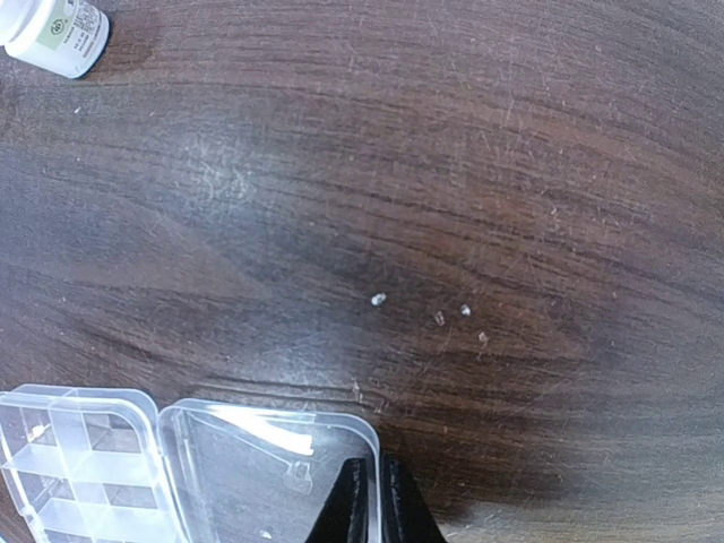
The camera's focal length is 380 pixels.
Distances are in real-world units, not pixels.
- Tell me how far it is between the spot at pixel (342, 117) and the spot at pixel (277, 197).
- about 2.6 cm
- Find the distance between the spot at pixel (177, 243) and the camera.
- about 10.2 cm
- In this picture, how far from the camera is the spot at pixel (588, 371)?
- about 8.7 cm
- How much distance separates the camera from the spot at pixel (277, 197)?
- about 9.6 cm
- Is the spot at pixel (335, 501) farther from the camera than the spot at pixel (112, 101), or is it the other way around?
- the spot at pixel (112, 101)
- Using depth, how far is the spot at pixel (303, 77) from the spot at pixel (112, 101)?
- about 7.3 cm
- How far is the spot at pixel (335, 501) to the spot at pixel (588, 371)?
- about 7.0 cm
